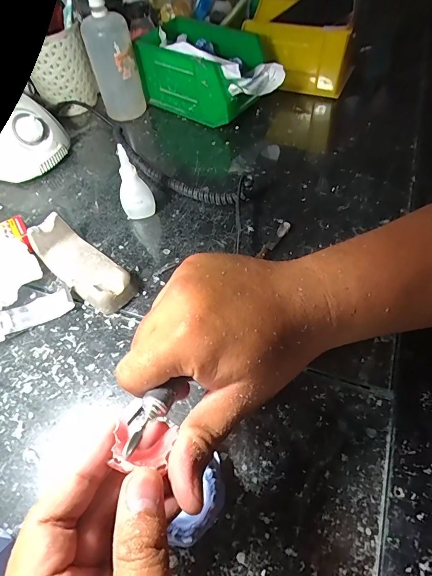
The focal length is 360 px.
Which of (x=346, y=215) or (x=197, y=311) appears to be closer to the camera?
(x=197, y=311)

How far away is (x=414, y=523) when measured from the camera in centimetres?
23.5

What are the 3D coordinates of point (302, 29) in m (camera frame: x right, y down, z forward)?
(0.114, -0.340, 0.476)

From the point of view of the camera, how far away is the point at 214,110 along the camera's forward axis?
0.493 meters

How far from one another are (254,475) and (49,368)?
193mm

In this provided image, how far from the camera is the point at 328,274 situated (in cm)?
23.7

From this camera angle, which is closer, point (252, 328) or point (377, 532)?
point (252, 328)

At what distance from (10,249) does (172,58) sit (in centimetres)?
32.6

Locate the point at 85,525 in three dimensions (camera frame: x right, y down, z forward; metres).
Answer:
(-0.064, 0.116, 0.176)

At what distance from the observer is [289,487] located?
251 millimetres

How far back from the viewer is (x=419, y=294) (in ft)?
0.796

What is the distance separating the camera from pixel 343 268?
239 mm

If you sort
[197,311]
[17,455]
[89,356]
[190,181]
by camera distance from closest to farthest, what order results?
[197,311]
[17,455]
[89,356]
[190,181]

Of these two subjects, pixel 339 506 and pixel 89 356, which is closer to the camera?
pixel 339 506

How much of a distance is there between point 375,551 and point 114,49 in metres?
0.578

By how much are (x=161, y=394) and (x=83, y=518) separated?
6.9cm

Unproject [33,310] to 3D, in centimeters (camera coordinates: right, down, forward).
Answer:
(-17.6, 2.2, 35.1)

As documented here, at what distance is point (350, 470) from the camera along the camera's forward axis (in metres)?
0.253

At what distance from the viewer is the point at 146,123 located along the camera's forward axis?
0.537 metres

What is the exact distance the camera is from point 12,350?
13.01 inches

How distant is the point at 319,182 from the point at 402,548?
350mm

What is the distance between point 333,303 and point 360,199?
0.743ft

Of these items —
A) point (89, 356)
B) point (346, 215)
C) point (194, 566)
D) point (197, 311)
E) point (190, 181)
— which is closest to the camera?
point (197, 311)
